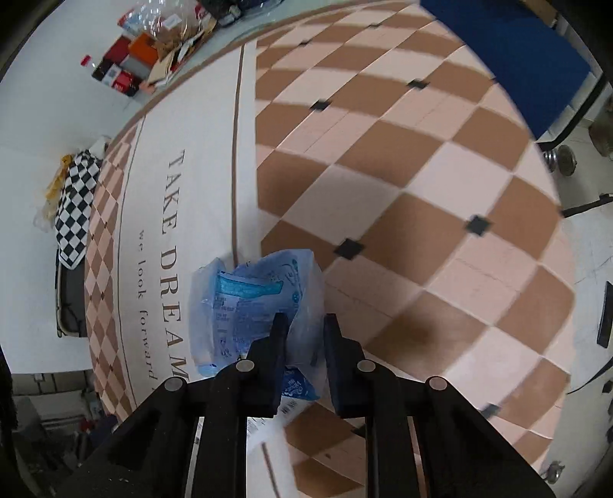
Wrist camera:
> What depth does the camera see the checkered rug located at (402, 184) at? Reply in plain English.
That's 13.9 cm.
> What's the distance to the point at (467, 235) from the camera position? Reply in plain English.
Approximately 12.0 cm.
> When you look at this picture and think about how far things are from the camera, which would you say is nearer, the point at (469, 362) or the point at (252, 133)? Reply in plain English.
Should be the point at (469, 362).
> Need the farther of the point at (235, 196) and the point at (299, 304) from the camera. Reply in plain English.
The point at (235, 196) is further.
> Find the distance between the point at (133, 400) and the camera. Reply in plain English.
Its depth is about 23.7 cm.
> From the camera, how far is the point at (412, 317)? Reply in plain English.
12.9 cm.
